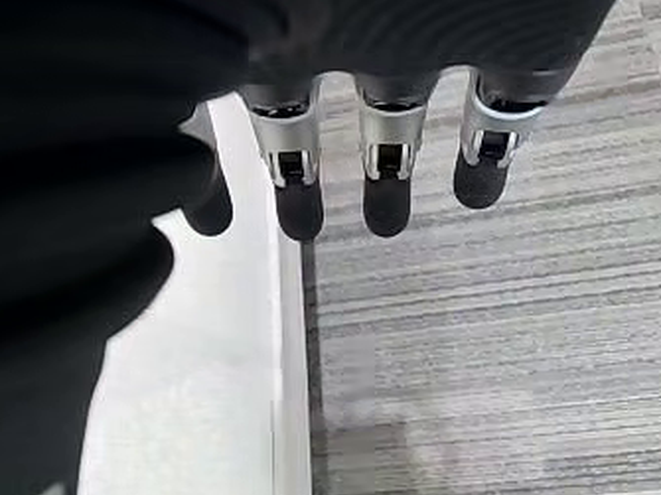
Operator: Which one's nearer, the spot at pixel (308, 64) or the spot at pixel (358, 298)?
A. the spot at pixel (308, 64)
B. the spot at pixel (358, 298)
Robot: A
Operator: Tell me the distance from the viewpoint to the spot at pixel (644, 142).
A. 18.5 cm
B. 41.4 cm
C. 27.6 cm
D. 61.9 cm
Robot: D
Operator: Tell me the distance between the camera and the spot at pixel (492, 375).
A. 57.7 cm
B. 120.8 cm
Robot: A
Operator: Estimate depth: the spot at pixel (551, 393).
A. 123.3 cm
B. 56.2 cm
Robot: B
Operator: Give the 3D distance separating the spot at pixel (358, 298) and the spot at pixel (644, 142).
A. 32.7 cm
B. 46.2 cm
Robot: A
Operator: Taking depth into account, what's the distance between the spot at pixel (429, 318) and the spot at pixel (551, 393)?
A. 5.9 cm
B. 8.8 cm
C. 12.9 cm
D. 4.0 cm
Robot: C
